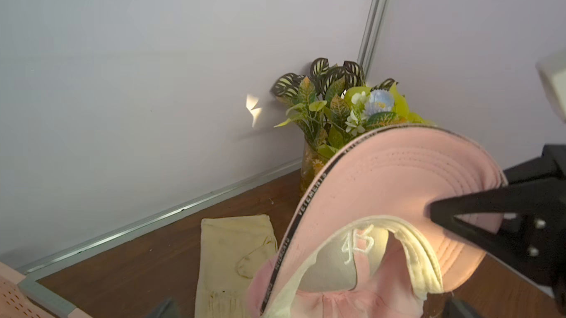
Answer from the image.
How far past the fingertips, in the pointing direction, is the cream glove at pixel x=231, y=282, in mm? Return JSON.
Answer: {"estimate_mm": 243}
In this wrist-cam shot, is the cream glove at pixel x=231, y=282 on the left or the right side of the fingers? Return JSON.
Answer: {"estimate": "left"}
